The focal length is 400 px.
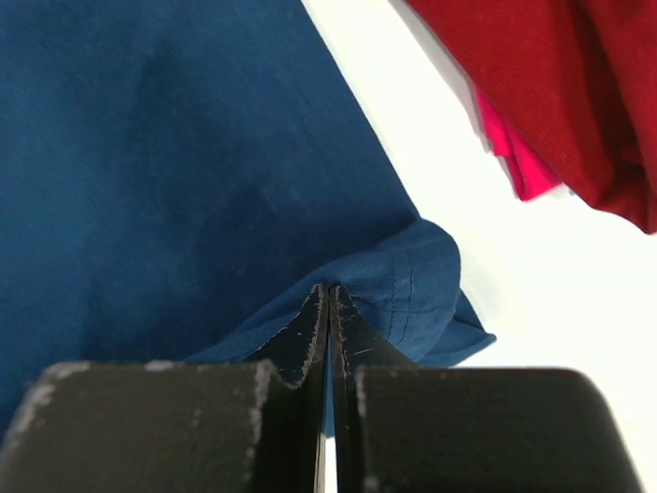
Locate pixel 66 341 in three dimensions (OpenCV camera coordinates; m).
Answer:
(-0.129, 0.050, 0.196)

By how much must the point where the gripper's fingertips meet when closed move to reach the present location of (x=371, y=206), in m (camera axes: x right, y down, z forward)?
(0.021, -0.033, 0.038)

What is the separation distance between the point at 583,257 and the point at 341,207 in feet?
0.433

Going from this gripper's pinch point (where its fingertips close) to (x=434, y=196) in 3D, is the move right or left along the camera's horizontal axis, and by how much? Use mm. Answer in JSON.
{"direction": "right", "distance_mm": 52}

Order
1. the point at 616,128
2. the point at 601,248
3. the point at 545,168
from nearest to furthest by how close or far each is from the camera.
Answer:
the point at 616,128 → the point at 545,168 → the point at 601,248

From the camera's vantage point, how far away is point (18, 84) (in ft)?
0.559

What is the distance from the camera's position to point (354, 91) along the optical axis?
0.587ft

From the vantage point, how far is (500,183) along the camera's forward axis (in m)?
0.194

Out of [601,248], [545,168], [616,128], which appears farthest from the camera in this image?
[601,248]

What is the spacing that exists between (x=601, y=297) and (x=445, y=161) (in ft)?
0.390

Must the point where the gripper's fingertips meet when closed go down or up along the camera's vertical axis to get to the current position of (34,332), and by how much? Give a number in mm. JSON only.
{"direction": "down", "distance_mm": 28}

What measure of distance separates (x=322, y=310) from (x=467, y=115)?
0.123 meters

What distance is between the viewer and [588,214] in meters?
0.202

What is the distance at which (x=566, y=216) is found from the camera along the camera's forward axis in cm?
20.2

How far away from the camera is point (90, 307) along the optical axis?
0.632ft

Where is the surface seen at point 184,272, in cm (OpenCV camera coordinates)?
(-7.0, 1.5, 19.3)

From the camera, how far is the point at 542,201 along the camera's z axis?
0.651 ft

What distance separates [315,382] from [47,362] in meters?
0.195

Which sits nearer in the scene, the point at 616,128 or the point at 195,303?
the point at 616,128

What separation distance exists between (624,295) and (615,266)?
0.019m

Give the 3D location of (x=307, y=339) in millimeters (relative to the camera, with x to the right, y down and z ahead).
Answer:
(-5, 23, 93)

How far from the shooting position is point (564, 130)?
0.159 m

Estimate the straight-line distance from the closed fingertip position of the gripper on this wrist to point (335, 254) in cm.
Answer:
4.5

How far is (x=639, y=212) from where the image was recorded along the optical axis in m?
0.159

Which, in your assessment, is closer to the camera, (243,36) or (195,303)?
(243,36)

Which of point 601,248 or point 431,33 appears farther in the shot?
point 601,248

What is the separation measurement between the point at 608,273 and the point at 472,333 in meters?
0.081
